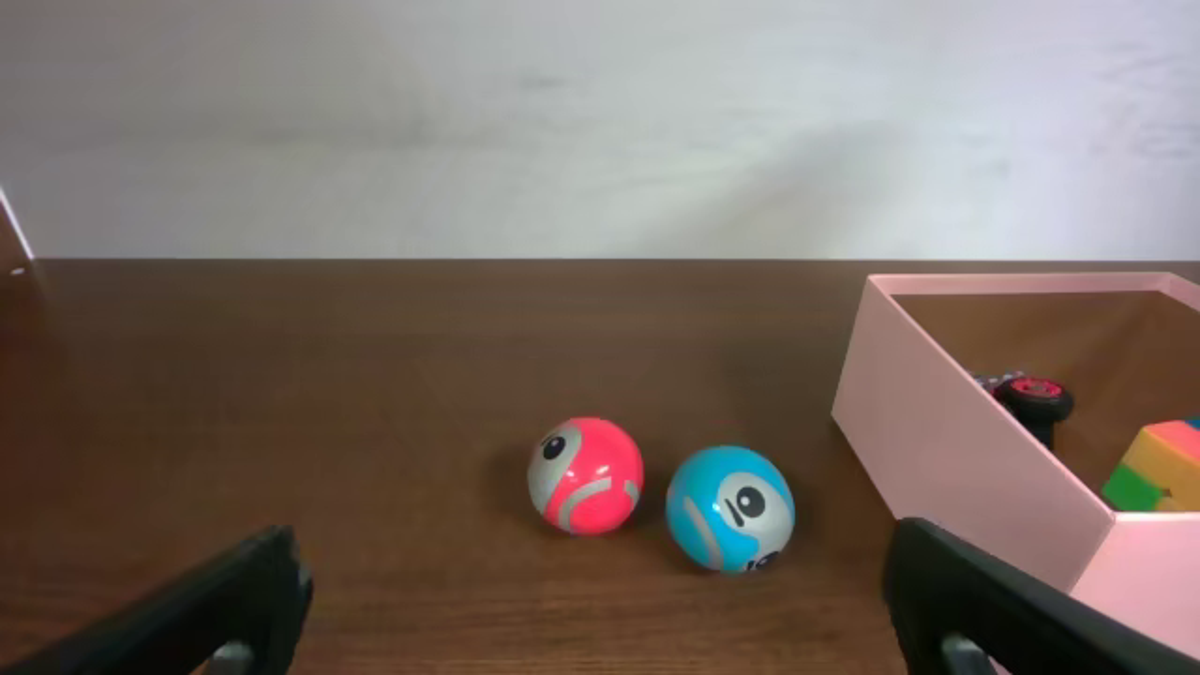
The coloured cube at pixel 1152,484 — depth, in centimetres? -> 31.0
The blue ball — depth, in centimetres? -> 26.7
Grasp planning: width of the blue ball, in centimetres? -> 5.6
